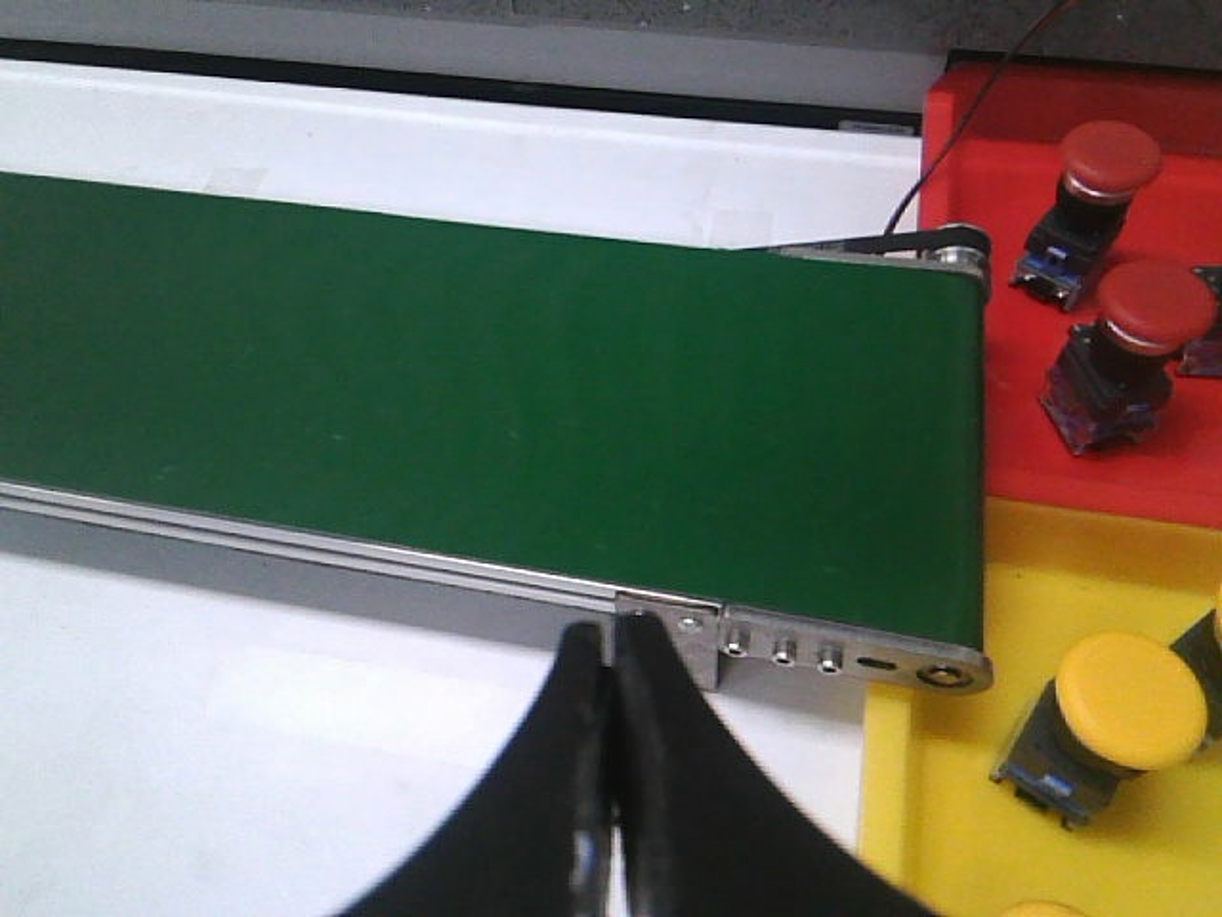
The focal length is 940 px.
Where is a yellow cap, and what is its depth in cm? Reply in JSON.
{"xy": [1131, 698], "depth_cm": 25.7}
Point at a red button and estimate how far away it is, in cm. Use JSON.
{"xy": [1110, 157], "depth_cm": 37.2}
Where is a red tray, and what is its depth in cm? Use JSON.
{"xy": [995, 182], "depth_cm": 47.8}
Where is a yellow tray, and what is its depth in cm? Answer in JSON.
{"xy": [948, 831], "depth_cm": 31.1}
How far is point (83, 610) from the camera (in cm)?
38.3
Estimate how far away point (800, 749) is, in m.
0.331
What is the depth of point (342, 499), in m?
0.319
